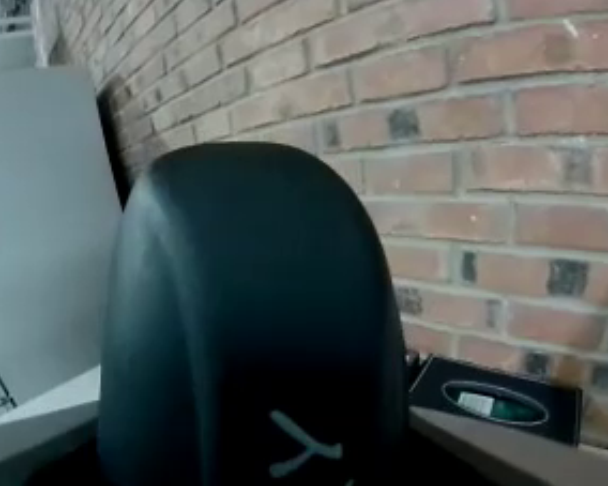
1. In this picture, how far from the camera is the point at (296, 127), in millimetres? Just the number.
475
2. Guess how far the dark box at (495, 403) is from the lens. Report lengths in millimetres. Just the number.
344
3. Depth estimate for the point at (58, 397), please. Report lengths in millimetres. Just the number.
545
